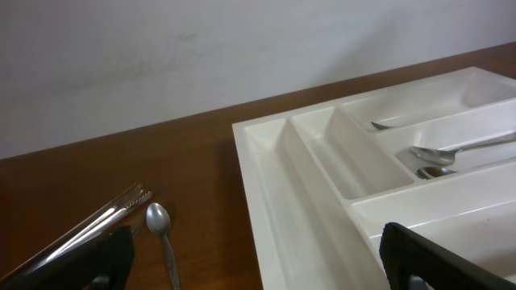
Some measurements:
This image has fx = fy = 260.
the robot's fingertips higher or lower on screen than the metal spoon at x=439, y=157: Lower
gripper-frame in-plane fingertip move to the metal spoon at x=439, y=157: Right: 10 inches / down: 4 inches
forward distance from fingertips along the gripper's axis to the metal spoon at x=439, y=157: 9 inches
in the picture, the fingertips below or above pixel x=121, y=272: Above
